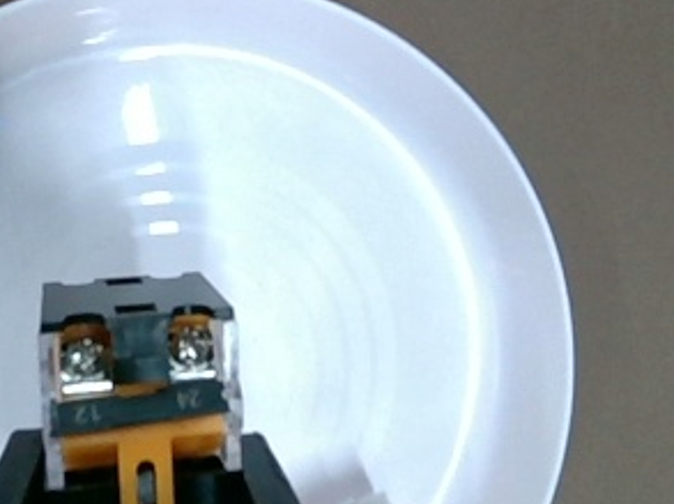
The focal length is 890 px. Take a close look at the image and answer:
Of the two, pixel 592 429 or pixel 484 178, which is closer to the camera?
pixel 484 178

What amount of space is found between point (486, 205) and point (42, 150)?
0.10m

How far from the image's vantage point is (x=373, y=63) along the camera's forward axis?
19.4cm

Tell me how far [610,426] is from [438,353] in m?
0.06

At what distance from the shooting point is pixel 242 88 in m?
0.19

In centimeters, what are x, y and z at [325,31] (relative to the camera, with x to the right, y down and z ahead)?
(-0.2, -4.7, 18.8)

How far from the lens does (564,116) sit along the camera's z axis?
0.23 meters

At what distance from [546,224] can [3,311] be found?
0.12 m

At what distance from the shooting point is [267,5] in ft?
0.60

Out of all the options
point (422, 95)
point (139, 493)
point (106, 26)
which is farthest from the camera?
point (422, 95)

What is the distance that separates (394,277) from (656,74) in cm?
8.7

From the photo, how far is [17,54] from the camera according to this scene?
0.17 metres

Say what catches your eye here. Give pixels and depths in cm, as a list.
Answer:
- orange switch (141, 392): 12.9 cm
- pale pink plate (380, 245): 21.1 cm

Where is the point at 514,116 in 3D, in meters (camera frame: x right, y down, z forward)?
(0.043, -0.034, 0.224)

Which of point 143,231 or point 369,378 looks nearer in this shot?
point 143,231

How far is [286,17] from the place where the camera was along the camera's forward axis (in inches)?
7.26

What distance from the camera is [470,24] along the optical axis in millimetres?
215

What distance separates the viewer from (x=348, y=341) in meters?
0.21
